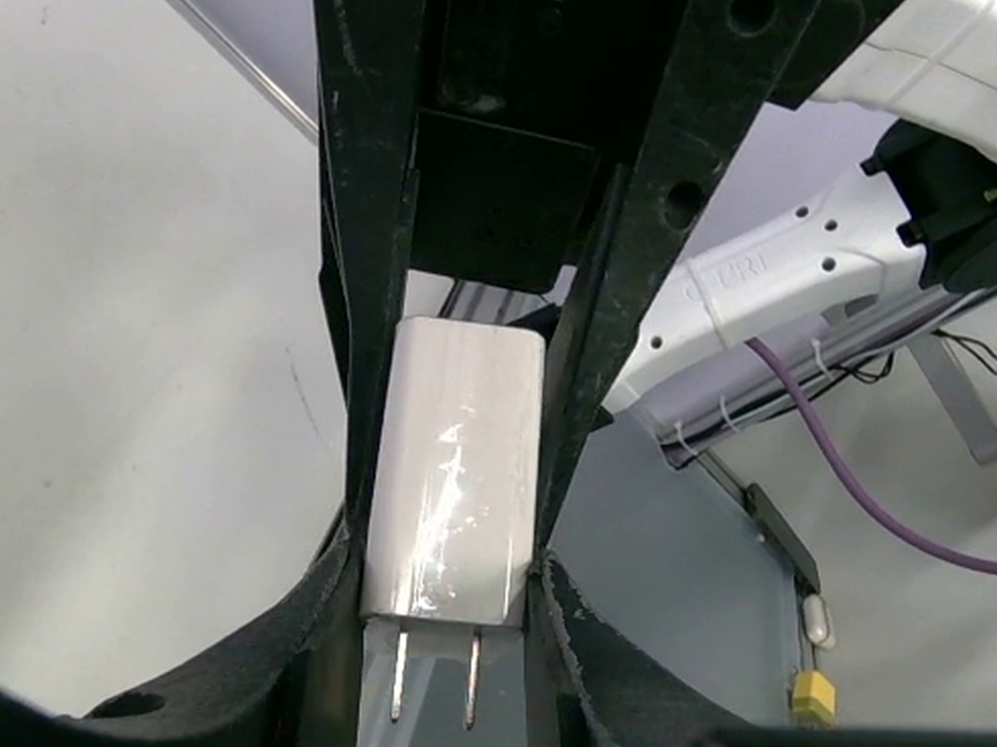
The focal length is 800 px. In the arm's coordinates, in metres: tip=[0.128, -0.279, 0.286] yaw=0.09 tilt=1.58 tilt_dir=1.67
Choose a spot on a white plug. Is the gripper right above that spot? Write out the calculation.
White plug: pixel (451, 532)
Going straight down, the gripper lands at: (454, 562)
Error right in the picture ~ -0.009 m
Error up in the picture ~ -0.003 m
Picture right, in the arm's axes = (cos(yaw), sin(yaw)) = (cos(0.09), sin(0.09)) = (0.996, 0.090)
Picture up, in the arm's axes = (-sin(yaw), cos(yaw)) = (-0.090, 0.996)
Move = error right * picture right + error up * picture up = -0.009 * (0.996, 0.090) + (-0.003) * (-0.090, 0.996) = (-0.009, -0.004) m
New position = tip + move = (0.128, -0.279) + (-0.009, -0.004) = (0.119, -0.283) m
Distance to move = sqrt((-0.009)**2 + (-0.004)**2) = 0.010 m
Lined up (within 0.02 m)? 0.010 < 0.02, so yes
